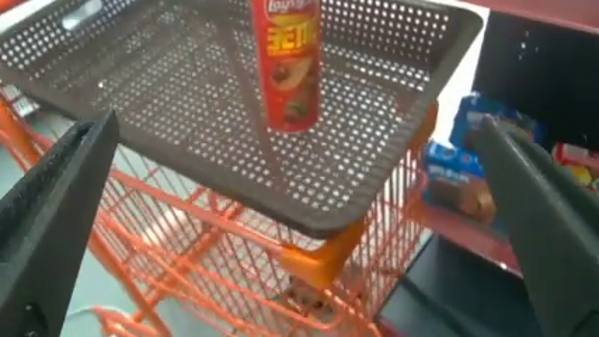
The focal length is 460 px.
(1) Measure the straight-line distance from the point at <115, 320> to the point at <347, 149>.
1: 85.0 cm 2: 153.2 cm
Solution: 1
(2) Work out how far the point at <115, 320> is from the camera's viewpoint.
1: 49.6 cm 2: 108.0 cm 3: 512.0 cm 4: 235.2 cm
Solution: 2
(3) Determine whether the point at <307, 58> is positioned at a distance of less than 30 cm from the camera.
1: Yes 2: No
Solution: 2
(4) between the point at <35, 312> and the point at <162, 155> which is further from camera
1: the point at <35, 312> 2: the point at <162, 155>
Solution: 2
(5) How far does the point at <445, 281> lie from the point of view of this shot?
1: 76.0 cm 2: 110.4 cm 3: 52.3 cm
Solution: 2
(6) Checking: how far is the point at <347, 149> from my camera right now?
1: 102.2 cm 2: 206.6 cm 3: 417.4 cm 4: 50.6 cm
Solution: 4
